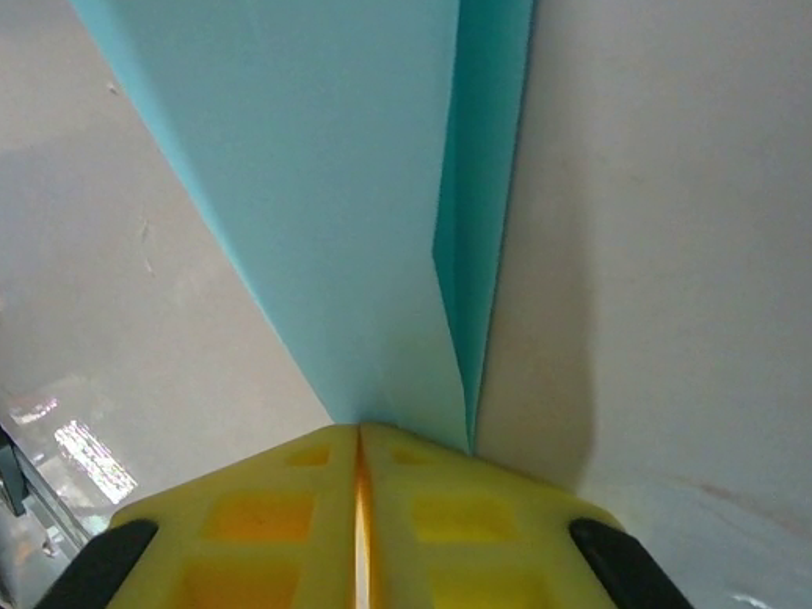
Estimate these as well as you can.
<question>In its own camera frame, must the tool tip rise or drop to point straight at the sky-blue paper seen at 309,22?</question>
<answer>up</answer>
<question>How far left/right must the TCP travel to sit in line with the sky-blue paper seen at 309,22?</question>
<answer>left by 0.7 centimetres</answer>
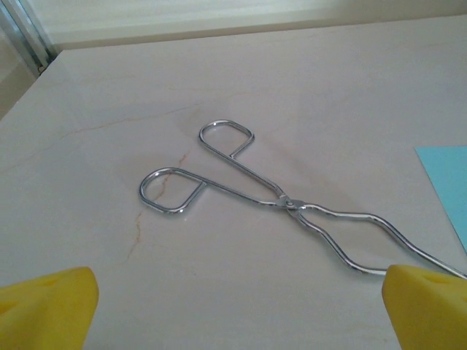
<question>How far left/right must the TCP travel to sit in line with the paper seen at 445,163?</question>
<answer>right by 15.0 centimetres</answer>
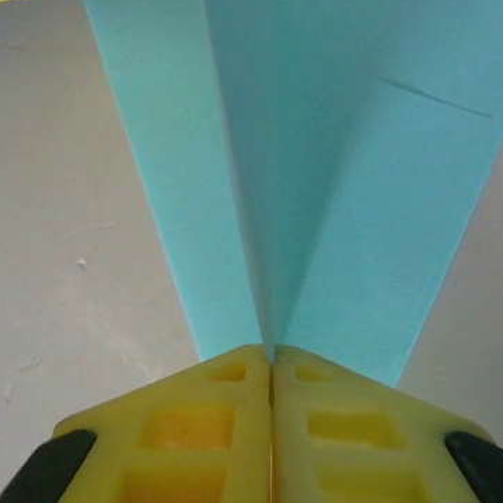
<question>How far left/right must the TCP travel to sit in line with the sky-blue paper seen at 320,63?</question>
<answer>right by 1.0 centimetres</answer>
